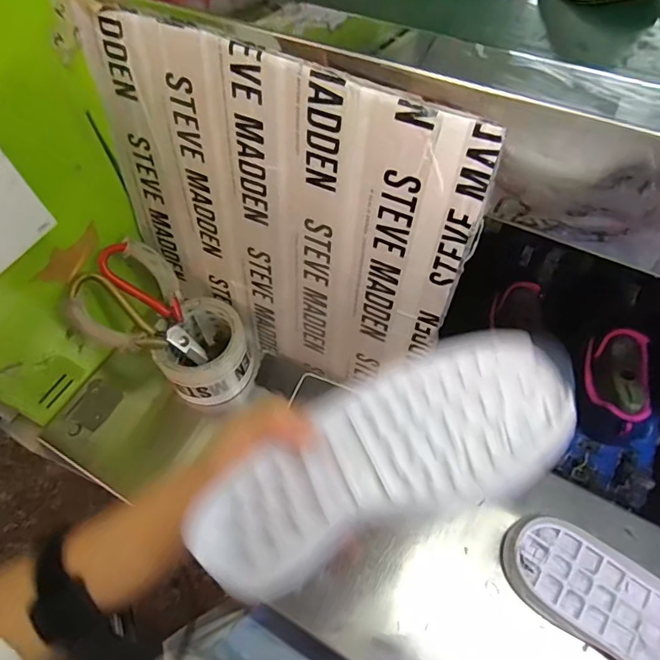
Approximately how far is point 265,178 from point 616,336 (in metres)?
0.388

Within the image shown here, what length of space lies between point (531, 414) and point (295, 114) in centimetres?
24.0

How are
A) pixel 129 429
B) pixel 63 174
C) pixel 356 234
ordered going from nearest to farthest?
pixel 356 234 → pixel 63 174 → pixel 129 429

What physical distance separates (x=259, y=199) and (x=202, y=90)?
0.091 m

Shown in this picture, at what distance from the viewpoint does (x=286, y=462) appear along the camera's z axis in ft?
0.948

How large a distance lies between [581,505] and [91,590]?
0.432 meters

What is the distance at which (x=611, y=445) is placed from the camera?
526mm

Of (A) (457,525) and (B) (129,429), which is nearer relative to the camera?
(A) (457,525)

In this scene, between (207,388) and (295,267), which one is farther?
(207,388)

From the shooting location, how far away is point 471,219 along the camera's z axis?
1.019ft

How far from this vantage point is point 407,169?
12.11 inches

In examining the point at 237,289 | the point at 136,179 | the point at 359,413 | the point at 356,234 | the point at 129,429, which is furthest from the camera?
the point at 129,429

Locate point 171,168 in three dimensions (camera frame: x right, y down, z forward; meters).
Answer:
(-0.144, -0.147, 0.424)

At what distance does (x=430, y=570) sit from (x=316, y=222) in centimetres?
33.4

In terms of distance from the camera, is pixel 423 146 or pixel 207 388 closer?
pixel 423 146

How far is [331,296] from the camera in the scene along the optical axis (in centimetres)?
43.9

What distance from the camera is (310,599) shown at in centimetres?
43.1

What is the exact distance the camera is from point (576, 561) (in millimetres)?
437

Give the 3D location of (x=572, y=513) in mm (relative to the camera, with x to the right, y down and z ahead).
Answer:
(232, 176, 465)

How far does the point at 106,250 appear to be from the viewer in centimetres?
46.7

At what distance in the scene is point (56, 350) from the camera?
0.498m

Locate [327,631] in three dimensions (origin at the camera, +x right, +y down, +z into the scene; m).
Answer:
(-0.003, 0.264, 0.421)

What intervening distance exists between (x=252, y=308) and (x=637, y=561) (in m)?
0.444
